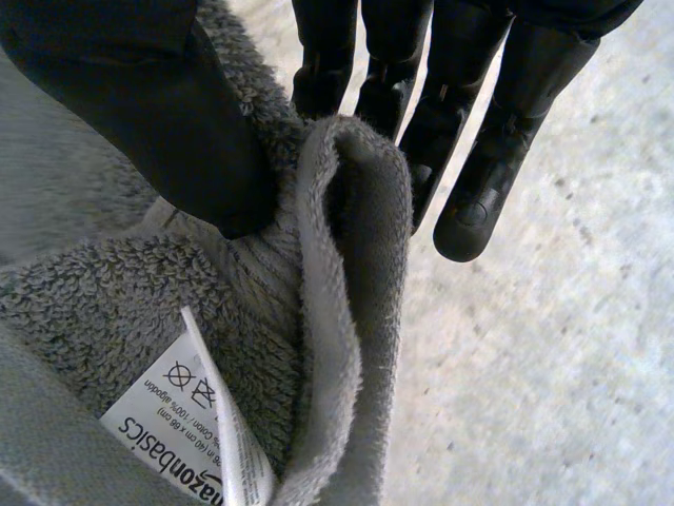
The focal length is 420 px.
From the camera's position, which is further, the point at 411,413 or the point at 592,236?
the point at 592,236

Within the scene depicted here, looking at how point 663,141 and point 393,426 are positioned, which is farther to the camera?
point 663,141

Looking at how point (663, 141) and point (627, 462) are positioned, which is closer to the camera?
point (627, 462)

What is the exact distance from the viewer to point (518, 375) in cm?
51.3

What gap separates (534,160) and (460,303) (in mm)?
241

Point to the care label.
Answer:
(178, 421)

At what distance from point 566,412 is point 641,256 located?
0.815ft

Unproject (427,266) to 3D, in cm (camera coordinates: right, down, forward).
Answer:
(11.8, 2.1, 52.6)

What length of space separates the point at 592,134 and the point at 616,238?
161 mm

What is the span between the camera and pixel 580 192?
23.08 inches

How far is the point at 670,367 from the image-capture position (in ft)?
1.778

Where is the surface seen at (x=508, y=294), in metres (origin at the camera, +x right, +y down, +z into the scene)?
(0.226, 0.058, 0.536)

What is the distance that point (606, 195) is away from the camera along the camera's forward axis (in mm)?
591

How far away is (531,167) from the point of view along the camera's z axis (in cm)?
58.7

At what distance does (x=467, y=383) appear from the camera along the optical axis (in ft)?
1.644

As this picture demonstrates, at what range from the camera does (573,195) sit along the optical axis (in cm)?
58.4

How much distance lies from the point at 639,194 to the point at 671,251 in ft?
0.297

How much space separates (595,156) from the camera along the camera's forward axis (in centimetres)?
60.4
